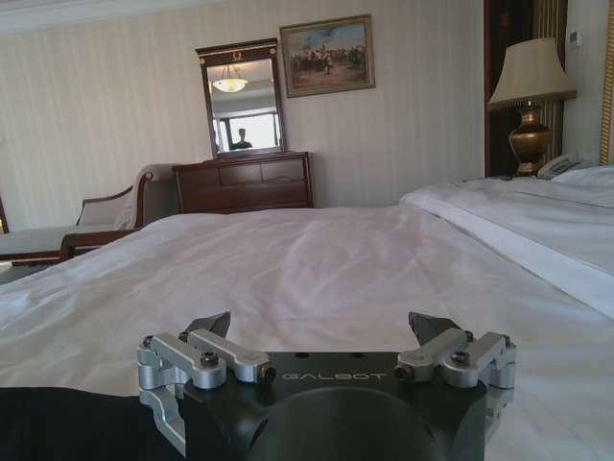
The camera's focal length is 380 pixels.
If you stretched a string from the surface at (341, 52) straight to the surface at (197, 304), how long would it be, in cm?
325.9 cm
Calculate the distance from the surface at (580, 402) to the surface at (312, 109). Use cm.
340.4 cm
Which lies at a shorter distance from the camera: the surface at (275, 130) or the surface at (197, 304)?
the surface at (197, 304)
